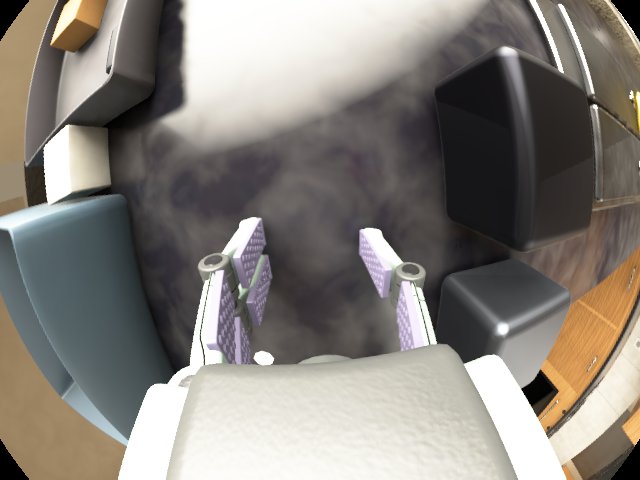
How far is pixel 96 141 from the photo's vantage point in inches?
4.27

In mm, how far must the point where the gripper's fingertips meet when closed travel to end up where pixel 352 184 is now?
53

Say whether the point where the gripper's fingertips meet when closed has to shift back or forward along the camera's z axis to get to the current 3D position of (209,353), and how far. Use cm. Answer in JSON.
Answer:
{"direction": "back", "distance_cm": 8.0}

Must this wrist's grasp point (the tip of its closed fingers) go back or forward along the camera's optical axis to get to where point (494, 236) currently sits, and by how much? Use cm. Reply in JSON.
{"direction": "back", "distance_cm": 4.1}

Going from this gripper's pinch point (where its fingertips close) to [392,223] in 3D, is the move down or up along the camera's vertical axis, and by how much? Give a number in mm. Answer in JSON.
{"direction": "up", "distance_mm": 22}

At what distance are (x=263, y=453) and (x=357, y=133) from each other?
0.487 ft

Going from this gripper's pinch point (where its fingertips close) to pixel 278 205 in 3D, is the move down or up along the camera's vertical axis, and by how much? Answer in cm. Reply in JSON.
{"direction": "up", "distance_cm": 3.3}

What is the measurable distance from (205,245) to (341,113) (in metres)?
0.131

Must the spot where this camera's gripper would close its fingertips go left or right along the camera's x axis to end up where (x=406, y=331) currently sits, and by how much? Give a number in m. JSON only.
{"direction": "right", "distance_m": 0.035}

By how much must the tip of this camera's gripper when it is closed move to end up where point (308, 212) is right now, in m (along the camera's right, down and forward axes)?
(-0.004, -0.029, 0.013)

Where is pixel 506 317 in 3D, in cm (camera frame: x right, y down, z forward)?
(10.5, 4.4, 9.2)

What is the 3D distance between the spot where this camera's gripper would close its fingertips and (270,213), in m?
0.043

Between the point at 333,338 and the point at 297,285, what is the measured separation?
58 millimetres

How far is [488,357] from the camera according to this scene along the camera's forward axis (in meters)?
0.037

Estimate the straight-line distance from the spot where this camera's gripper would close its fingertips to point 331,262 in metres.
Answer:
0.027

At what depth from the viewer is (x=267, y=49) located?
112 mm

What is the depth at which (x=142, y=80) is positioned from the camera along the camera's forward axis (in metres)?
0.096

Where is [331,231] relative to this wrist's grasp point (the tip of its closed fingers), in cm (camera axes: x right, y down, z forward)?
(1.1, -1.6, 1.7)

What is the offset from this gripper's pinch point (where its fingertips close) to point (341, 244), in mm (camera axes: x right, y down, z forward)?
(18, -8, 20)

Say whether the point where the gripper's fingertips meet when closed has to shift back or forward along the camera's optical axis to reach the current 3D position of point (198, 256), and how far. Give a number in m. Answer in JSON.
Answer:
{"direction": "forward", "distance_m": 0.022}
